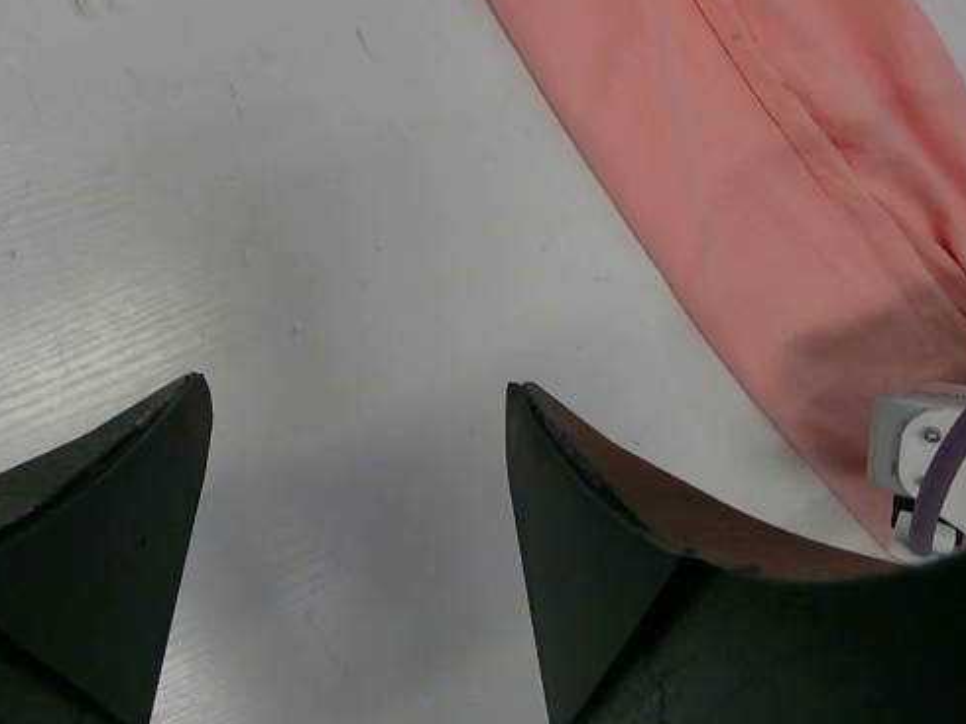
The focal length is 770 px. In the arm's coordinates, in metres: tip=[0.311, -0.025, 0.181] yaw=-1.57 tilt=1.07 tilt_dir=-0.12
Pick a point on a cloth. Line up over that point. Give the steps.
Cloth: pixel (744, 71)
Going straight down, the gripper lands at: (284, 417)
Offset right in the picture ≈ 0.216 m
Offset up in the picture ≈ 0.169 m
Picture right, in the arm's axes = (cos(yaw), sin(yaw)) = (cos(-1.57), sin(-1.57)) = (0.001, -1.000)
Picture up, in the arm's axes = (-sin(yaw), cos(yaw)) = (1.000, 0.001)
Move = offset right × picture right + offset up × picture up = 0.216 × (0.001, -1.000) + 0.169 × (1.000, 0.001) = (0.169, -0.216) m
Target = tip + move = (0.311, -0.025) + (0.169, -0.216) = (0.480, -0.241) m
Length of the move = √(0.169² + (-0.216)²) = 0.274 m
Already lined up (within 0.02 m)? 0.274 ≥ 0.02, so no
